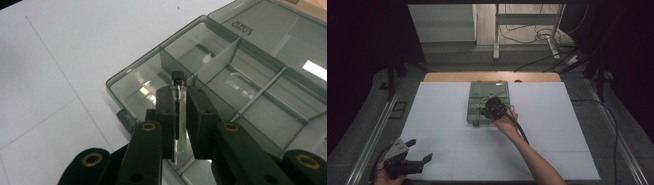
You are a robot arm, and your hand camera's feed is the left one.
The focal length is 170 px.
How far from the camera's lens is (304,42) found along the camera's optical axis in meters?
0.204

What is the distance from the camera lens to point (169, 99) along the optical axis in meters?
0.089

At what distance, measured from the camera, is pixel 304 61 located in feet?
0.632

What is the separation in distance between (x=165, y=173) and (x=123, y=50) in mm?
157

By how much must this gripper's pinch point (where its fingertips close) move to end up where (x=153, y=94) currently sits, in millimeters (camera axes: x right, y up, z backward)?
(-19, 4, -75)

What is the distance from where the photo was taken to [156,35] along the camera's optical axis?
0.753 ft

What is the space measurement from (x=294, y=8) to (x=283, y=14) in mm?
18

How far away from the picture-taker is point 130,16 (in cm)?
25.1

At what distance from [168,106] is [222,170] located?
36mm

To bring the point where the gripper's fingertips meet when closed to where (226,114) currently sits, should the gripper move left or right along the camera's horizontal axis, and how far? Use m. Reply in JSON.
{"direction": "right", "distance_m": 0.045}

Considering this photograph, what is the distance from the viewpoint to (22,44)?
0.241 meters

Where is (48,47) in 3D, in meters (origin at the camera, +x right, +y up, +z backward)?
(-0.163, 0.064, -0.235)

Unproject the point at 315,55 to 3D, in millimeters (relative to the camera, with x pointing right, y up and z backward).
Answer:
(178, 43, -195)

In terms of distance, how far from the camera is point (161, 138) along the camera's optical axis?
65mm

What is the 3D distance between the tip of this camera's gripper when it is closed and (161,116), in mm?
37

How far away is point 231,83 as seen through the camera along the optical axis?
0.609 feet

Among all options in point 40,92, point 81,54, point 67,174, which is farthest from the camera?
point 81,54

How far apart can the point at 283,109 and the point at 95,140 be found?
0.192 meters

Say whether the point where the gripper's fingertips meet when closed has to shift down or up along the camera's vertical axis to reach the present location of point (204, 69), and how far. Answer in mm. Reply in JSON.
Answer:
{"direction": "up", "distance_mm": 27}

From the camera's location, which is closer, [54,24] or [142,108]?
[142,108]

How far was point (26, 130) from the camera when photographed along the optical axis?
0.590ft

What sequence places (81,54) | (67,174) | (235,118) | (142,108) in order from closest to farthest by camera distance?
(67,174), (235,118), (142,108), (81,54)

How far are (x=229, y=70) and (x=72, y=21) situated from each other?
0.242m

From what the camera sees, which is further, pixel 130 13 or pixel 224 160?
pixel 130 13

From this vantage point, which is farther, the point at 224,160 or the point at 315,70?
the point at 315,70

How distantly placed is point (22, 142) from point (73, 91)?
0.237 ft

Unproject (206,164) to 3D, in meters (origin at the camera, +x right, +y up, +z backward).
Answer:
(0.039, -0.065, -0.150)
